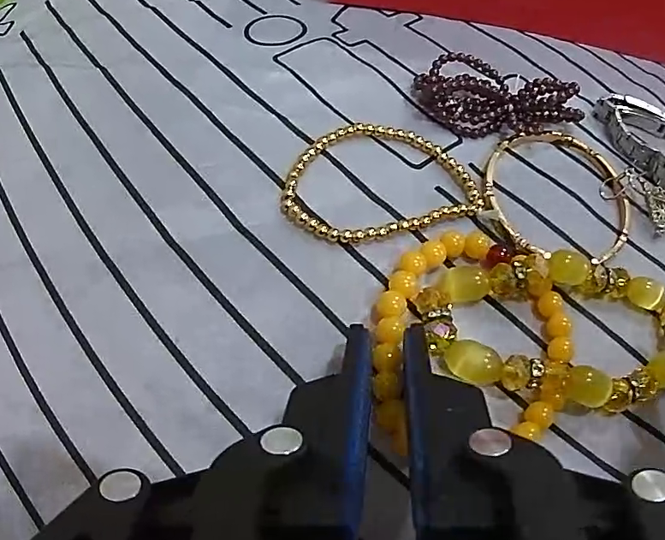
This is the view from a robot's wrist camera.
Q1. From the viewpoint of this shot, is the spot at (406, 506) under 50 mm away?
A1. no

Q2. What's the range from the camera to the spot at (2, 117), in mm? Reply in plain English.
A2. Estimated at 165 mm.

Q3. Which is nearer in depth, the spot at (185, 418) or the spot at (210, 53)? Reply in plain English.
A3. The spot at (185, 418).

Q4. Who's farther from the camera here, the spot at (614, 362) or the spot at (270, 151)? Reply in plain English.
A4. I'd go with the spot at (270, 151).

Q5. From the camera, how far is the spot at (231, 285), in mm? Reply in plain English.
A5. It's about 140 mm away.

